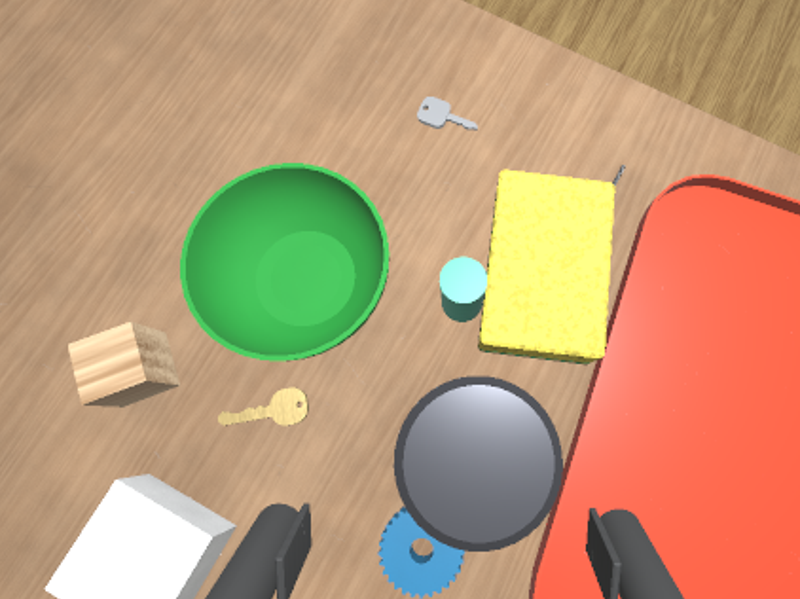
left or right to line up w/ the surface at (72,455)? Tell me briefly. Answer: Aligning the TCP with the surface at (72,455) requires a shift to the left.
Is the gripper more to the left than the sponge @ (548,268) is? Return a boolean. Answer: true
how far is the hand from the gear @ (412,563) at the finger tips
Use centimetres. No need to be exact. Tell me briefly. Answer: The gap from the gripper tips to the gear @ (412,563) is around 20 centimetres.
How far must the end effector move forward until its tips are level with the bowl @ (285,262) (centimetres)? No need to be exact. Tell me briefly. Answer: Measured along the approach axis, the fingertips are short of the bowl @ (285,262) by 23 centimetres.
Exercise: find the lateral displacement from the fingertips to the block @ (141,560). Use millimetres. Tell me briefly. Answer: In the left-right direction, the block @ (141,560) is displaced from the claw by 165 millimetres left.
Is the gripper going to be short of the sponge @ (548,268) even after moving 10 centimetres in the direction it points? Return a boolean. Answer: true
